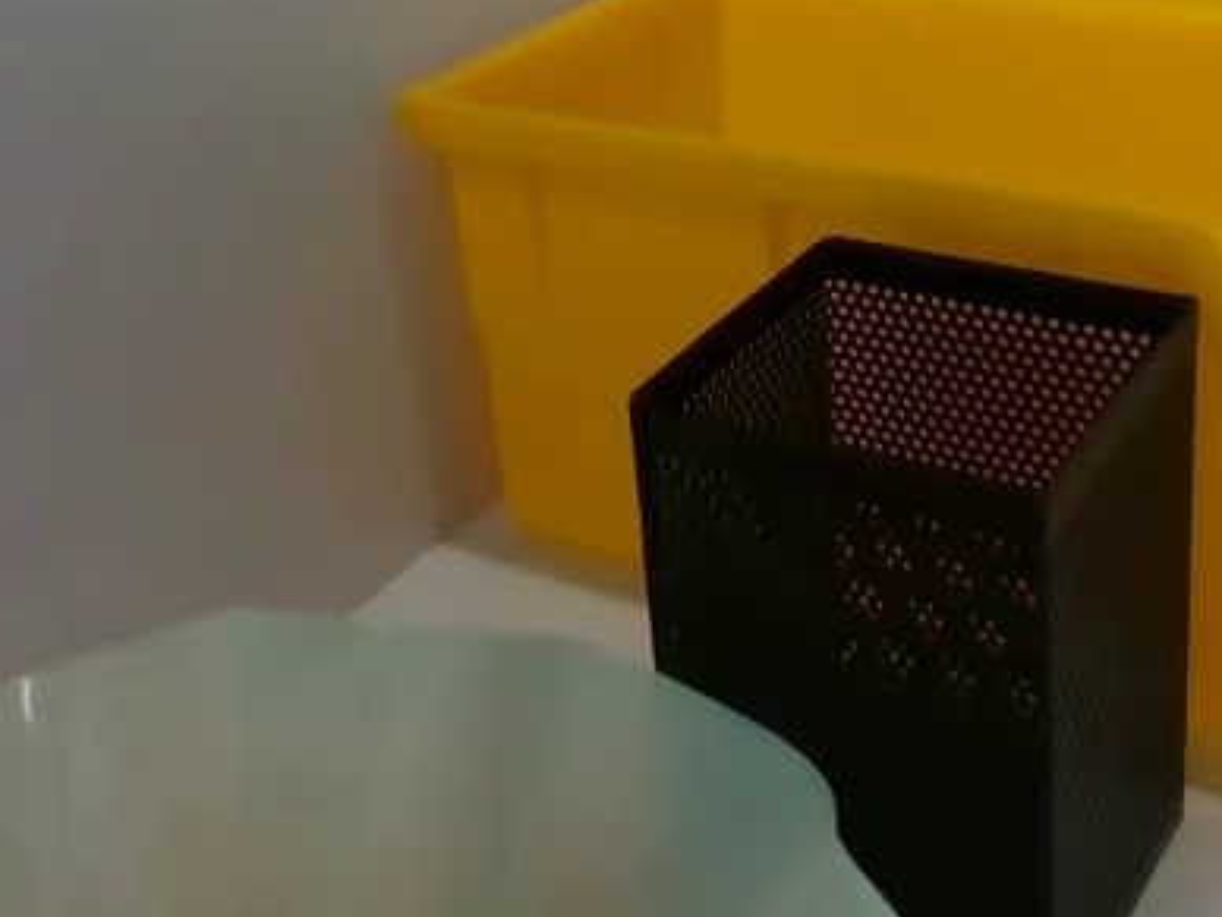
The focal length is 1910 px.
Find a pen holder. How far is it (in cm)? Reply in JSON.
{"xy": [933, 568], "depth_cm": 28.8}
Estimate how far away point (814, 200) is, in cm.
37.3
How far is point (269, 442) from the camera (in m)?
0.421
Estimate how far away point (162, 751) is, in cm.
34.0
